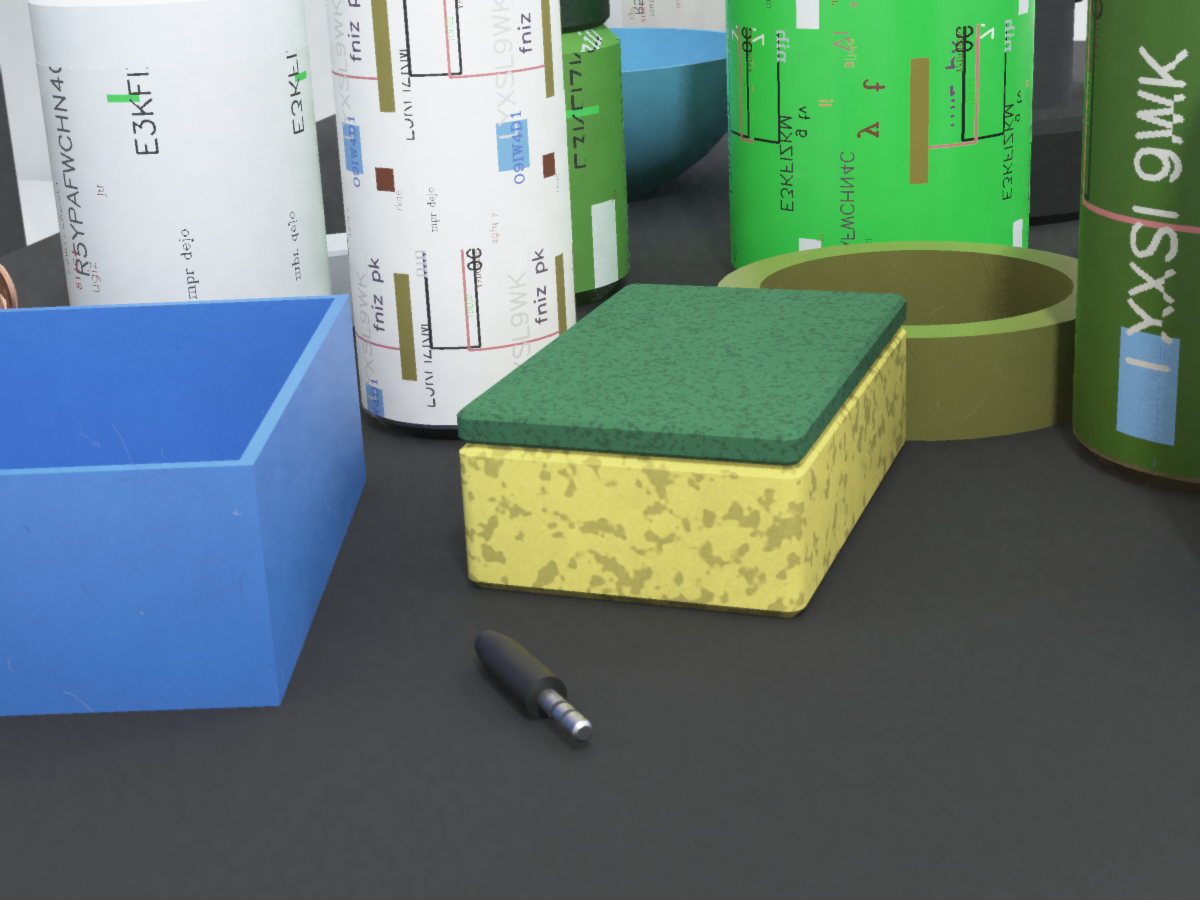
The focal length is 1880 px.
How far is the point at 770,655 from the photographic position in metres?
0.319

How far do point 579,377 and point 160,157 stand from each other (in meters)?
0.143

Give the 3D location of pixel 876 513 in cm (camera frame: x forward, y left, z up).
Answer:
(38.0, -5.6, -1.3)

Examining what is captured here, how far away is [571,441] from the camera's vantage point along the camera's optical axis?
33.5 centimetres

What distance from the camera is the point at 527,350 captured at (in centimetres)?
43.2

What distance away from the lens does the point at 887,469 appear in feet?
1.307

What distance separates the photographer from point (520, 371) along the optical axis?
36.5 cm

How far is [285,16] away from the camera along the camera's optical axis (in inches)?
17.88

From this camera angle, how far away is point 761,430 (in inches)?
12.73

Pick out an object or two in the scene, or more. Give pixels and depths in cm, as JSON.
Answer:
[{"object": "sponge", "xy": [687, 447], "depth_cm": 32.7}]

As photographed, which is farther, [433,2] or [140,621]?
[433,2]

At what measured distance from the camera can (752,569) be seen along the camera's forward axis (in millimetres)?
331

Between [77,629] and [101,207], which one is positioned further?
[101,207]

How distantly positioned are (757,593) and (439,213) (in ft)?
0.431

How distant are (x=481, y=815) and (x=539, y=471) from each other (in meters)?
0.083

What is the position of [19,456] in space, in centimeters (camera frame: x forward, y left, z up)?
(41.0, 12.7, -0.1)

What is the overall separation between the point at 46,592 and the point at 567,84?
0.871 feet
